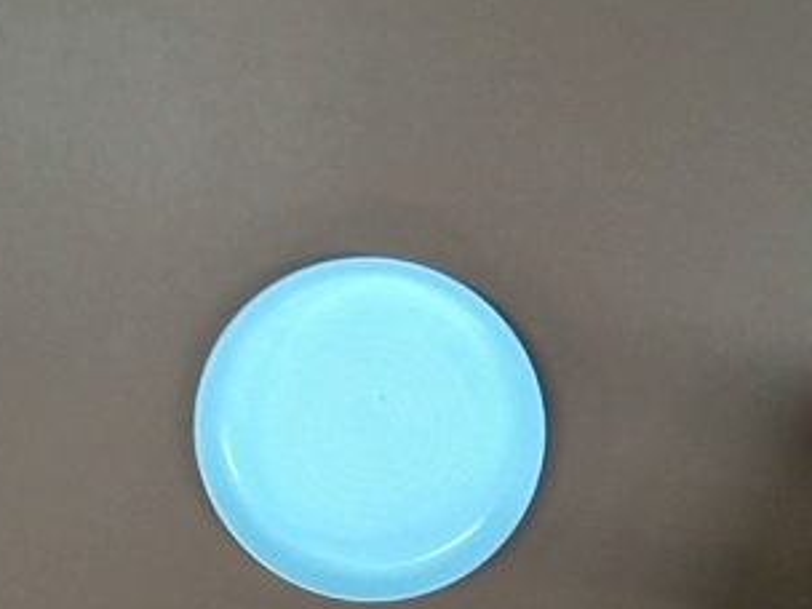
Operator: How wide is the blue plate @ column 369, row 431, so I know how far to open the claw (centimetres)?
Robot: 18.8
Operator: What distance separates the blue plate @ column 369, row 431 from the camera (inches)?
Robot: 22.2
